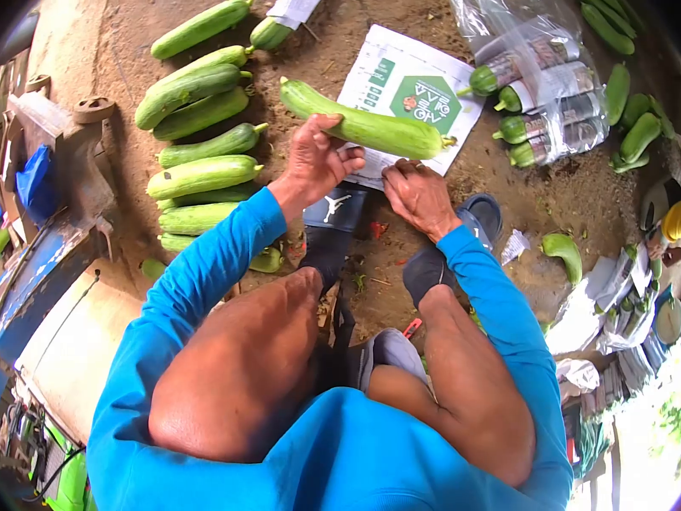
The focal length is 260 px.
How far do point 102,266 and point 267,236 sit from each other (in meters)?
1.015

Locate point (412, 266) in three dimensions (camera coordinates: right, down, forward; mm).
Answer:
(149, 23, 533)

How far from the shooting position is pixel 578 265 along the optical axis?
44.8cm

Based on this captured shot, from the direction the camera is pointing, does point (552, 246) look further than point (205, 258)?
Yes

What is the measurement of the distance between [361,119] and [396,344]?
0.410 m

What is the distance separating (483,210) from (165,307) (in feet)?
1.725

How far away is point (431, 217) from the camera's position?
38.4 cm

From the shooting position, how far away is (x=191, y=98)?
32.5cm

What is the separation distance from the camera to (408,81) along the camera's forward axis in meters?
0.361

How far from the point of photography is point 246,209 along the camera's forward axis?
31.4 centimetres

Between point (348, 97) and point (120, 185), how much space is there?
0.685 metres

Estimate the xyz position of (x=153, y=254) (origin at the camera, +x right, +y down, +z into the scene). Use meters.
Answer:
(-0.609, -0.010, 0.691)

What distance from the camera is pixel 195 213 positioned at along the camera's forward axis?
451 millimetres

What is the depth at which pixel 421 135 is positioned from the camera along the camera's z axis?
300mm

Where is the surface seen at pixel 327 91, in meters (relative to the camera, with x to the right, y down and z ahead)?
(-0.022, -0.288, 0.391)

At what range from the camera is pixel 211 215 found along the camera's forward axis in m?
0.446

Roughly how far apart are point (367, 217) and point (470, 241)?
0.765 ft

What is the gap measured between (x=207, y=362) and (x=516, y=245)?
61.3cm

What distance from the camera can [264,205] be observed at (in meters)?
0.322
